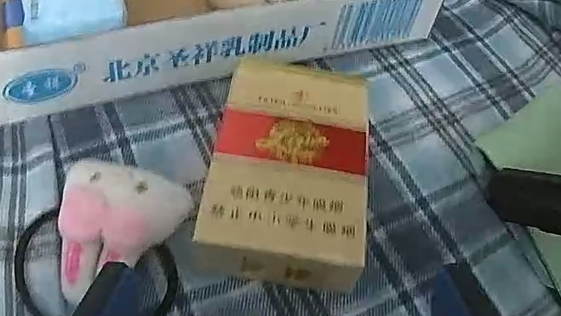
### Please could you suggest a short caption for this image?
Small items on a plaid cloth

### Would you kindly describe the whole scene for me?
A gold pack with a red band rests on a blue, grey and white plaid cloth, next to a white and pink plush ornament on a black elastic loop. Behind them is an open white box with blue Chinese lettering and a barcode, holding a few items. A pale green item lies at the right edge, with a dark object in front of it.

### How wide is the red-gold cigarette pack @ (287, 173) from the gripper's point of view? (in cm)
5.6 centimeters

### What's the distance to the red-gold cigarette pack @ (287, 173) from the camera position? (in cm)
18.2 centimeters

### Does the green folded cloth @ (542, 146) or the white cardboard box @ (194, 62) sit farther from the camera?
the white cardboard box

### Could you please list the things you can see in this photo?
There is a gold and red cigarette pack, a white and pink plush hair tie with a black band, a white box with blue Chinese printing, a pale green item and a plaid cloth.

